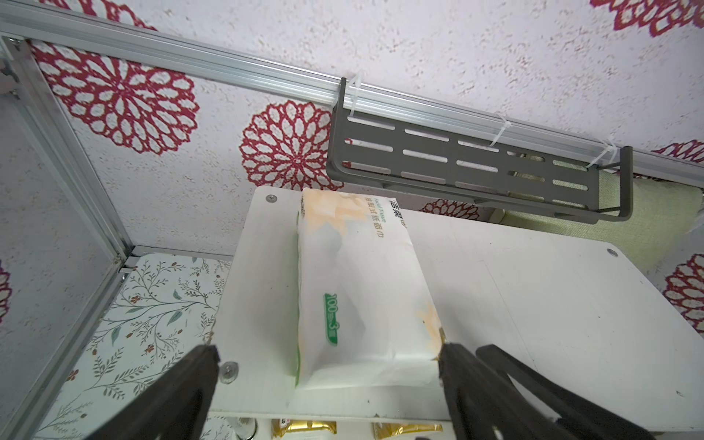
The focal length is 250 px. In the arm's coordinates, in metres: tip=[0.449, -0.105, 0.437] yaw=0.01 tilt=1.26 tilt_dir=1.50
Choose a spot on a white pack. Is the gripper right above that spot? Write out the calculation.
White pack: at (362, 289)
Where the gripper would land: (304, 404)
Gap right in the image: about 0.023 m
Gap up in the image: about 0.046 m
Image right, in the arm's axes = (cos(yaw), sin(yaw)) = (cos(0.01), sin(0.01)) = (1.000, 0.010)
Image up, in the arm's axes = (-sin(yaw), cos(yaw)) = (-0.010, 1.000)
Move = gap right * image right + gap up * image up = 0.023 * (1.000, 0.010) + 0.046 * (-0.010, 1.000) = (0.023, 0.046) m
Goal = tip + move = (0.449, -0.105) + (0.023, 0.046) = (0.472, -0.059) m
Distance to move = sqrt(0.023^2 + 0.046^2) = 0.051 m
Lined up (within 0.02 m)? 0.051 >= 0.02, so no
